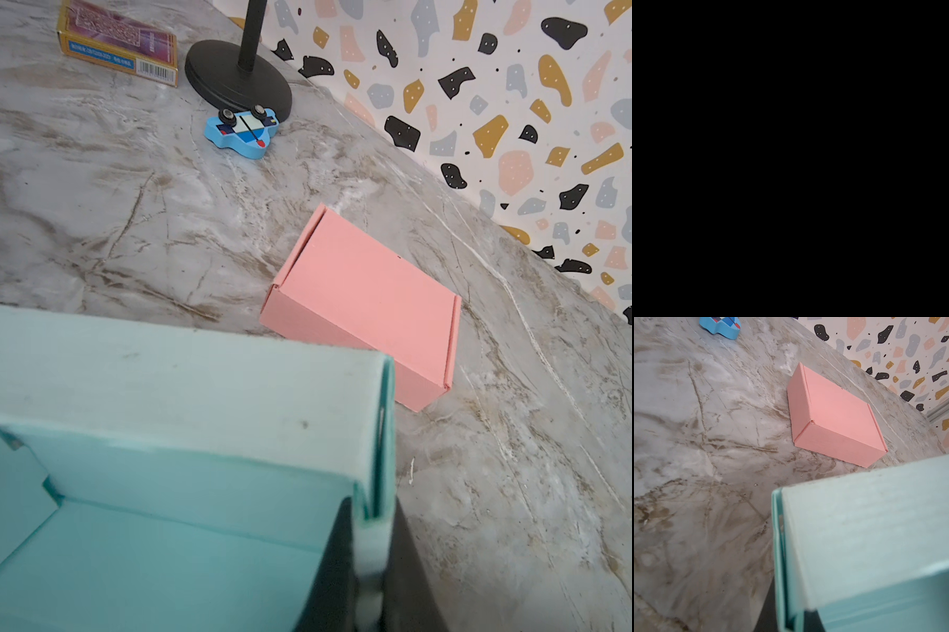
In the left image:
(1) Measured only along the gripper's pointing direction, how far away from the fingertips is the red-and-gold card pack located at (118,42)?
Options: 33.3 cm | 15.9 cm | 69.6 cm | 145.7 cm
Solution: 33.3 cm
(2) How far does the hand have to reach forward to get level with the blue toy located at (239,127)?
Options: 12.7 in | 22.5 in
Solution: 12.7 in
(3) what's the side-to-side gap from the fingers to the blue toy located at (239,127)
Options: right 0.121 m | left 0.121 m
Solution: left 0.121 m
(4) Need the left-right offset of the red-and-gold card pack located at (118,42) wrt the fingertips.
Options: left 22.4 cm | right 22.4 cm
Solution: left 22.4 cm
